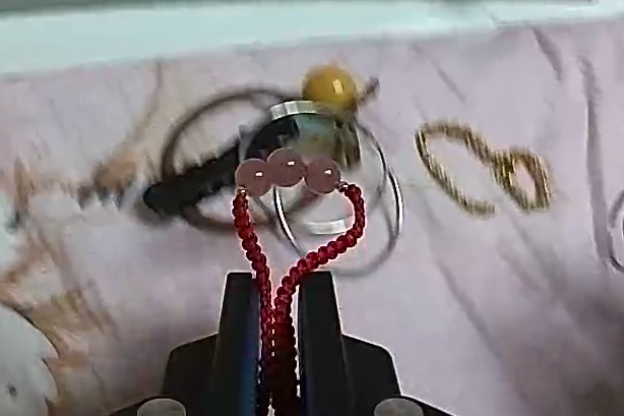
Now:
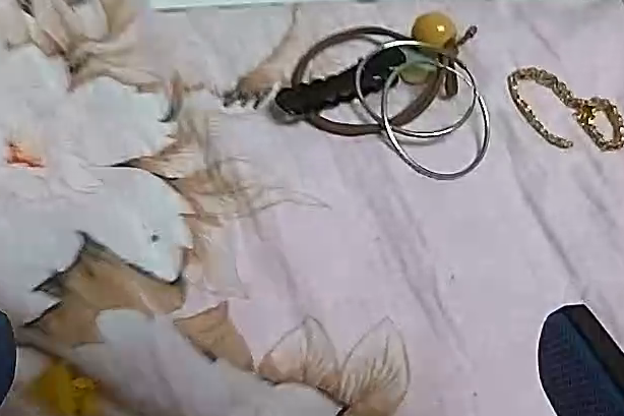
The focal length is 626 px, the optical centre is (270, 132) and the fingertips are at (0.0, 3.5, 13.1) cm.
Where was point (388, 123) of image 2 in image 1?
[281, 212]
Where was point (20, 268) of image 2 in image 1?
out of view
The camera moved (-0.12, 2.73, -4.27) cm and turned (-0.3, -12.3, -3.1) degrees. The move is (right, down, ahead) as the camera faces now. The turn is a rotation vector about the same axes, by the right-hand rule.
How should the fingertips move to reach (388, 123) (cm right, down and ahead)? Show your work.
Match in image 1: (281, 212)
Lens distortion: small
With the camera's turn undone = (281, 212) rotated by (0.3, 12.3, 3.1) degrees = (413, 215)
Parallax in y = 215 − 123 = 92 px
Pixels from centre = 215 − 132 = 83 px
Depth = (focal length × move down − pixels from centre × move ahead) / parallax = (626 × 2.73 − 83 × (-4.27)) / 92 = (1708.98 − (-354.41)) / 92 = 2063.39 / 92 = 22.4 cm
Right of the camera = (x − centre x) × depth / focal length = (388 − 270) × 22.4 / 626 = 4.2 cm
Down from the camera = (y − centre y) × depth / focal length = (123 − 132) × 22.4 / 626 = -0.3 cm
From the fingertips = (right, down, depth) − fingertips = (4.2, -0.3, 22.4) − (0.0, 3.5, 13.1) = (4.2, -3.8, 9.3) cm
Between the fingers? no
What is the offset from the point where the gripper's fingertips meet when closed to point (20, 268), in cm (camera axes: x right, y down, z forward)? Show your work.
Match in image 1: out of view, so can't triangulate
Estimated depth ≈ 15.4 cm
Right of the camera ≈ -6.6 cm
Down from the camera ≈ 3.6 cm
From the fingertips = (right, down, depth) − fingertips = (-6.6, 3.6, 15.4) − (0.0, 3.5, 13.1) = (-6.6, 0.1, 2.3) cm
Between the fingers? no
